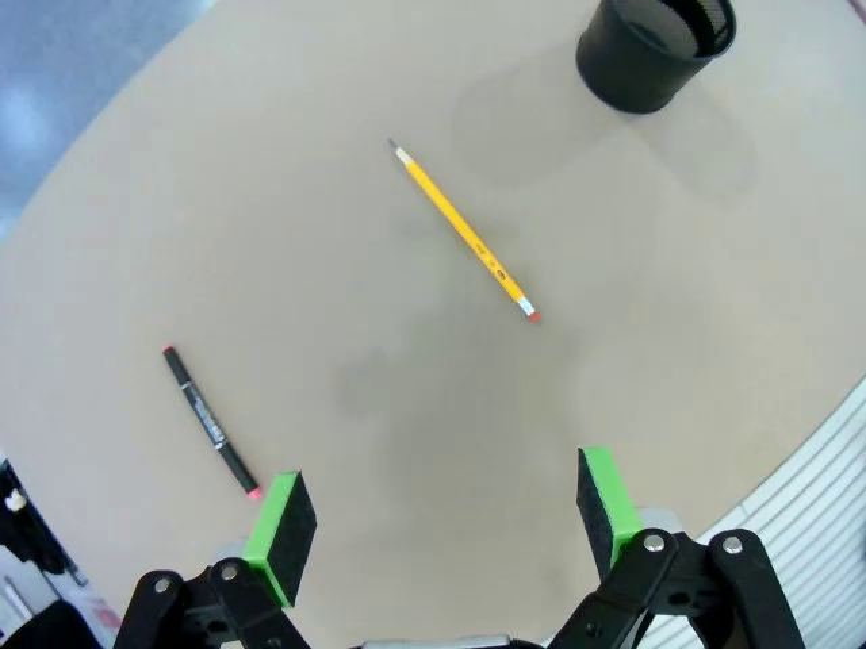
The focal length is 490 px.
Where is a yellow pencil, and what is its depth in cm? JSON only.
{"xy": [413, 168], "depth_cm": 32.6}
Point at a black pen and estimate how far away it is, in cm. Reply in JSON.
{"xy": [209, 422], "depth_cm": 34.8}
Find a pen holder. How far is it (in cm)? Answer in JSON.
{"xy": [642, 47], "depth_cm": 23.2}
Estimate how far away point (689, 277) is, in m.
0.326
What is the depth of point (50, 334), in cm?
35.9
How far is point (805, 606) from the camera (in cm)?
47.7
